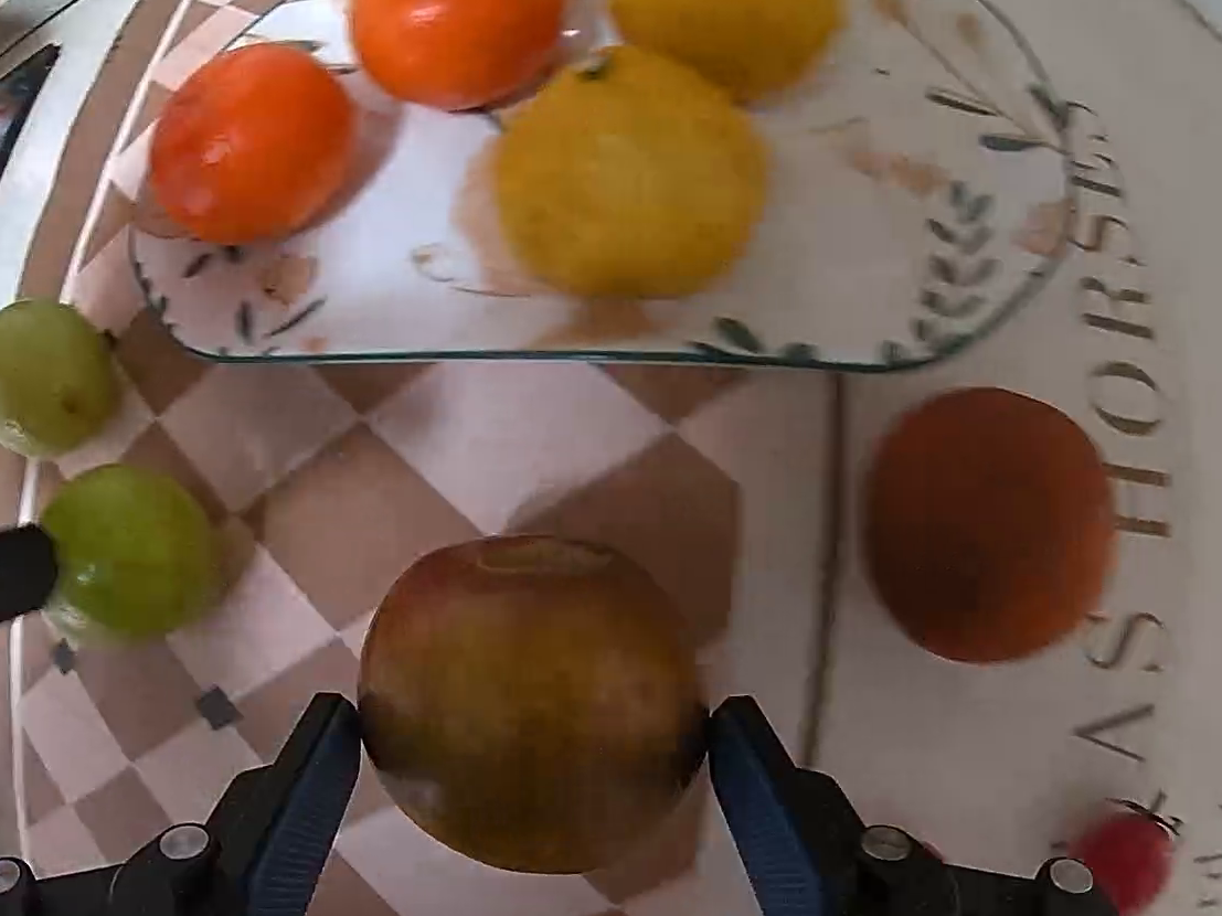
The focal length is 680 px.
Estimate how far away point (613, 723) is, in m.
0.092
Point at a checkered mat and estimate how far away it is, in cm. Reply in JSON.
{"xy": [537, 467], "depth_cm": 16.6}
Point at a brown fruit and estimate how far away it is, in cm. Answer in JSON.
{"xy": [990, 521], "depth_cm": 10.0}
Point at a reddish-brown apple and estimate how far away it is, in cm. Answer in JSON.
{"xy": [530, 703], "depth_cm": 9.1}
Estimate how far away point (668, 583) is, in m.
0.156
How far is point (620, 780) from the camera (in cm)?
9.2
